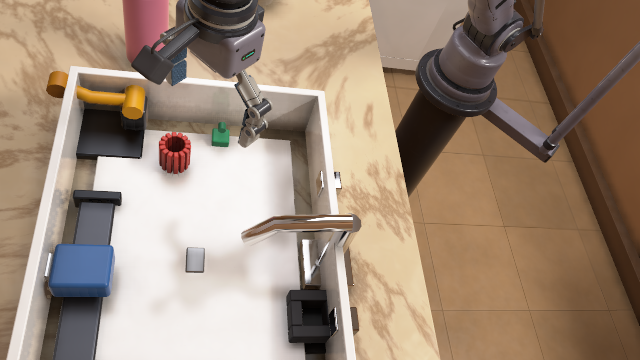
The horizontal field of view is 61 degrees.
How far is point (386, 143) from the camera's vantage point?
0.925 meters

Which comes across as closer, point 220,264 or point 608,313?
point 220,264

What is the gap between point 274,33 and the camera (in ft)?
3.300

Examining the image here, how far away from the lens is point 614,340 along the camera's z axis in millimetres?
1913

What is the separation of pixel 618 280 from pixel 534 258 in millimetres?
346

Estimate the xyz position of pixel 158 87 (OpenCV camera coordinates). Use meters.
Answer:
(-0.231, -0.132, 0.779)

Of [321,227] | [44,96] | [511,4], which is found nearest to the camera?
[321,227]

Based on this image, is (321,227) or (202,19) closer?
(202,19)

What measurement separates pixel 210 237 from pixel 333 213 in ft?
0.564

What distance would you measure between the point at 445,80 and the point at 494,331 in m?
1.102

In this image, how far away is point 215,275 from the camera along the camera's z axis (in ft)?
2.342

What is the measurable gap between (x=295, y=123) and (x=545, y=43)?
7.137ft

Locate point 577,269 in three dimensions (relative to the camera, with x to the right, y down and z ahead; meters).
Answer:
(0.965, 0.335, 2.045)

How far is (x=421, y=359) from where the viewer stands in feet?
2.399

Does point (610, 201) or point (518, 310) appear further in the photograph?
point (610, 201)

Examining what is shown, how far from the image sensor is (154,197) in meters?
0.754

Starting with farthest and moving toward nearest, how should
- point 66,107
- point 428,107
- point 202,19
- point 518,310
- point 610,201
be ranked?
point 610,201
point 518,310
point 428,107
point 66,107
point 202,19

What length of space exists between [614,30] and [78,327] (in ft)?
7.587

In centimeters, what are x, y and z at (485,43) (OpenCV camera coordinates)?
(29.0, -23.9, 95.6)

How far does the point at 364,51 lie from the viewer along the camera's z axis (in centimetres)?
103.8

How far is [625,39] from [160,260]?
214.3cm

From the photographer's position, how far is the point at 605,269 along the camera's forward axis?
2.076 m

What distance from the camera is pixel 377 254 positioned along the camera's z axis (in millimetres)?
803
